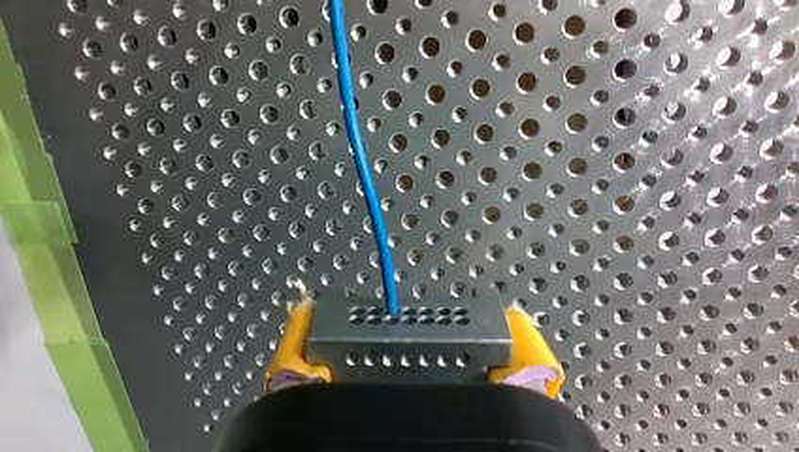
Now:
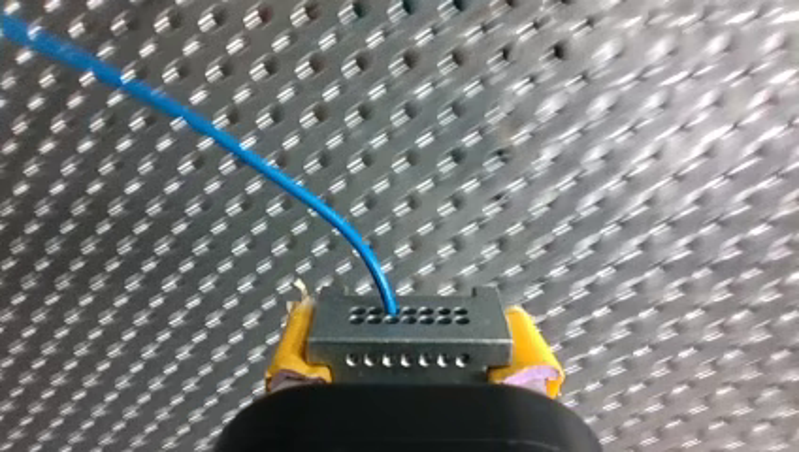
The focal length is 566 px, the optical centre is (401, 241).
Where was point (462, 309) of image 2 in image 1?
on the gripper
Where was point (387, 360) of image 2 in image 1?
moved
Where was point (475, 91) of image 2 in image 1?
out of view
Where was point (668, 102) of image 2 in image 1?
out of view
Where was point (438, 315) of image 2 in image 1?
on the gripper
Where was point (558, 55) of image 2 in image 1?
out of view
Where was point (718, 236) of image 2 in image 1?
out of view
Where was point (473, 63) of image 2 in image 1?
out of view
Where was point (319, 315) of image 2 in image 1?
on the gripper
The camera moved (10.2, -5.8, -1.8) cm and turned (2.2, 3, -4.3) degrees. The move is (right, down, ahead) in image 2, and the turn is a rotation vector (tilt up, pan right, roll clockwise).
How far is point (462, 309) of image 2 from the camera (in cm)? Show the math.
Same point in image 1: it moves with the camera, so can't triangulate
Estimated depth ≈ 12.2 cm
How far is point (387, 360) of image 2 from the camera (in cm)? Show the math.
Same point in image 1: it moved, so can't triangulate
Estimated depth ≈ 11.5 cm
